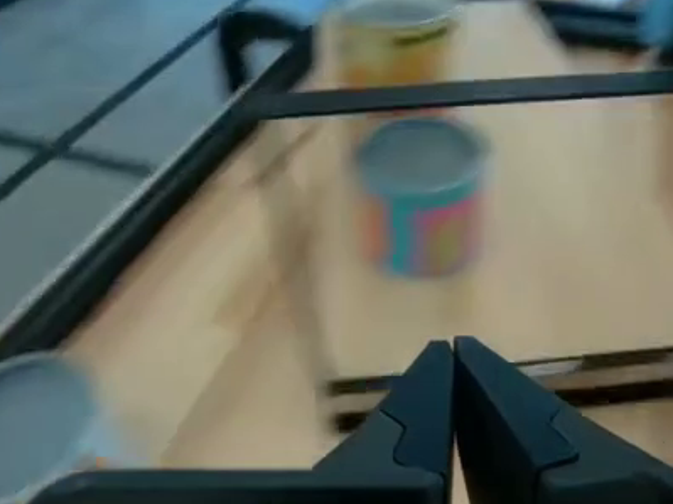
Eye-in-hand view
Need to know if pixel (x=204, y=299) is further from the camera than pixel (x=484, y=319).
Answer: Yes.
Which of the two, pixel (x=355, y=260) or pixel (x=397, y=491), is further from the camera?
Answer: pixel (x=355, y=260)
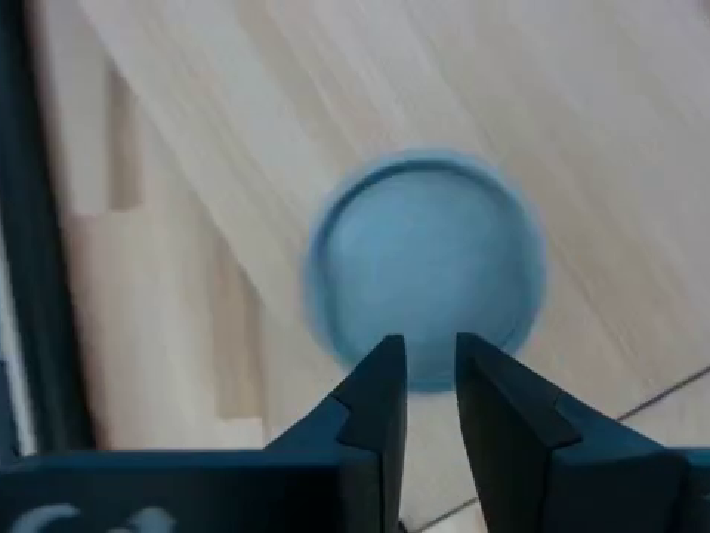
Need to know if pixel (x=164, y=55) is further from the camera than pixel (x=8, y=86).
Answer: No.
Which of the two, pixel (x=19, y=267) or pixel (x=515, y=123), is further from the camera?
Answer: pixel (x=19, y=267)
